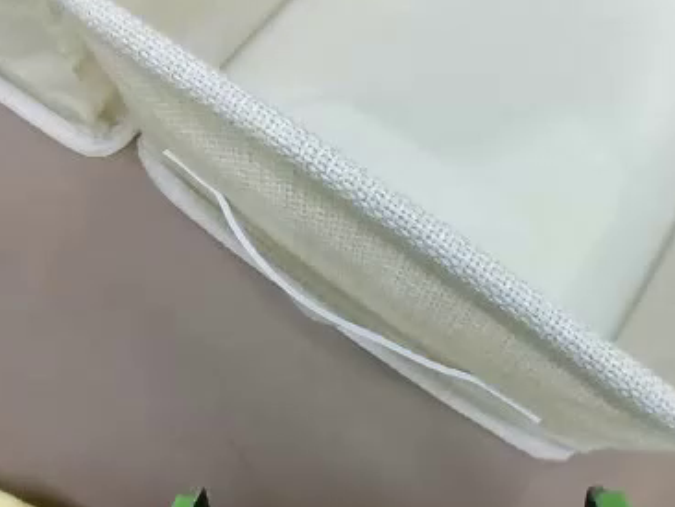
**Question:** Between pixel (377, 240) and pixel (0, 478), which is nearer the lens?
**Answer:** pixel (377, 240)

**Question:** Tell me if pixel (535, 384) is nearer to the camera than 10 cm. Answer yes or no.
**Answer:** no

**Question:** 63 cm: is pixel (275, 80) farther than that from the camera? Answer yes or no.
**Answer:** no

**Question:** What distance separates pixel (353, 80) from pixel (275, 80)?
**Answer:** 3.3 cm

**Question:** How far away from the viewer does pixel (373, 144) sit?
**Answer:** 27.3 cm

